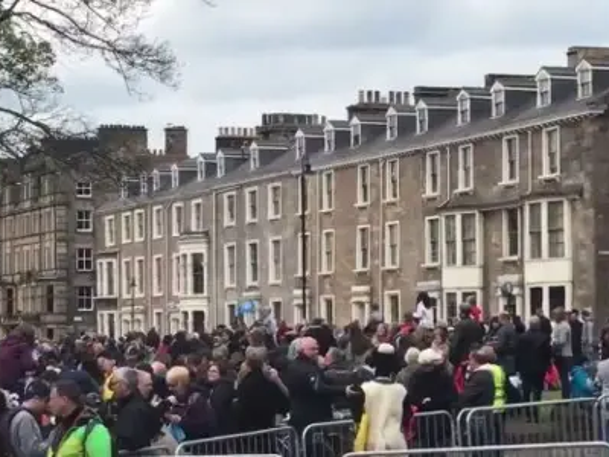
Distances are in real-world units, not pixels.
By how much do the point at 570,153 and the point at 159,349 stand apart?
87.2 ft

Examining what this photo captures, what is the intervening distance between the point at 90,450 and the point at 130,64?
19.8 metres

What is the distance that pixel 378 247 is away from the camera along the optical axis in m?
64.6

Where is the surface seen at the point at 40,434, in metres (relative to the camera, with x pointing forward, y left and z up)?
(13.82, 2.21, -1.73)

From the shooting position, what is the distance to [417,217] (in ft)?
202

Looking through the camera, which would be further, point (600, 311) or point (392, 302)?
point (392, 302)

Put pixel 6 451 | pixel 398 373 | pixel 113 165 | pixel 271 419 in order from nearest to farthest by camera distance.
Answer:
1. pixel 6 451
2. pixel 271 419
3. pixel 398 373
4. pixel 113 165

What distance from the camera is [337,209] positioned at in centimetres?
6817

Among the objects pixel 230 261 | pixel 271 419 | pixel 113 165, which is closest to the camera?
pixel 271 419

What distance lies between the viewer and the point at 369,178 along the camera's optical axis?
65.8 metres

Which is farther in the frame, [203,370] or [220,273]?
[220,273]

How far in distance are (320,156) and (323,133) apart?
3.46 meters

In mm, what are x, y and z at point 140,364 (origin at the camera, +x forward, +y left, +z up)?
(20883, 2068, -1722)

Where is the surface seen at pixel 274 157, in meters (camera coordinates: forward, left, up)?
(78.11, 1.40, 3.34)

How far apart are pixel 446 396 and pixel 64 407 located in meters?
8.21

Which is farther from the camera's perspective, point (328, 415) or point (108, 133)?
point (108, 133)

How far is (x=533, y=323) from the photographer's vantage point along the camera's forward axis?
2624 cm

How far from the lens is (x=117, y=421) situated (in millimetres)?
13884

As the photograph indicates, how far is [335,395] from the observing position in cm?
1836

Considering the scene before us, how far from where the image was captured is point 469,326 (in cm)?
2478

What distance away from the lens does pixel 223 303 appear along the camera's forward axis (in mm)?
77999

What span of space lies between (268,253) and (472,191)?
1676 centimetres

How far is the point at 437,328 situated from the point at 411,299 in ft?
126
